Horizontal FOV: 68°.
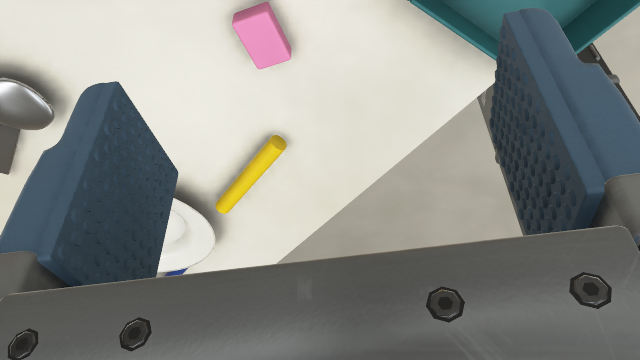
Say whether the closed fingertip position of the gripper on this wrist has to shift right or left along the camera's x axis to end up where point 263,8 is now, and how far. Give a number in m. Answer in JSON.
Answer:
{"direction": "left", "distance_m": 0.035}

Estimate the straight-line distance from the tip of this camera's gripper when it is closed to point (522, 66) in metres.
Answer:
0.053

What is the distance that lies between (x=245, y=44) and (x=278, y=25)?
25 millimetres

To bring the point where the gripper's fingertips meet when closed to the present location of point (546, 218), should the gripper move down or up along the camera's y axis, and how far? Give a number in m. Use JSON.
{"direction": "down", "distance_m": 0.028}

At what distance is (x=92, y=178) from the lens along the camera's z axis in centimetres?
10.5

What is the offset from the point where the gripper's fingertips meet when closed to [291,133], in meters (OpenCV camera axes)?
(-0.023, -0.019, 0.275)

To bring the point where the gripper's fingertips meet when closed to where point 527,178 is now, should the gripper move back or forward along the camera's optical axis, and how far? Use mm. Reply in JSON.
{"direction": "back", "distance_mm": 25}

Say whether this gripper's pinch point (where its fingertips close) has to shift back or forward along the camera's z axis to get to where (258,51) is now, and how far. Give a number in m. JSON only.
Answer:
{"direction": "forward", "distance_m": 0.193}

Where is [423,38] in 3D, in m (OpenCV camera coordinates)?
(0.072, -0.099, 0.334)

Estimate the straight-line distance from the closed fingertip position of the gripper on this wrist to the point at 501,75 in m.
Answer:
0.048

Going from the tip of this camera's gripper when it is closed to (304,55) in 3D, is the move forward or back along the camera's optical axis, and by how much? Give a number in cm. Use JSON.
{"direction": "forward", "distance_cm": 21.3}

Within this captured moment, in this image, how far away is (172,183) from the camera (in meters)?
0.145

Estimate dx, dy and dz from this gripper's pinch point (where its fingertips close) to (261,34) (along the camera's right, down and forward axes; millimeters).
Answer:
(-37, -75, 183)

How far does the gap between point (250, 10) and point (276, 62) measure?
3.9 centimetres

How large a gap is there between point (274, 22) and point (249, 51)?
27mm

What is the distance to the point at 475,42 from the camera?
30.2 cm

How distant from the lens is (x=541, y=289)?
0.199ft

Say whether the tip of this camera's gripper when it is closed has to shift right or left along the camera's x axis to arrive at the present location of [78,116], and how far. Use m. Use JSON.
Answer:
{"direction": "left", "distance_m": 0.056}

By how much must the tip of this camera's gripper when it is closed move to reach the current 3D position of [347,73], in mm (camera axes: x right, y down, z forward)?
(22, -59, 226)

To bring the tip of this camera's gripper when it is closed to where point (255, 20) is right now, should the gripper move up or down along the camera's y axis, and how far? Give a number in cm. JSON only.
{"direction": "up", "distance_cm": 8.1}
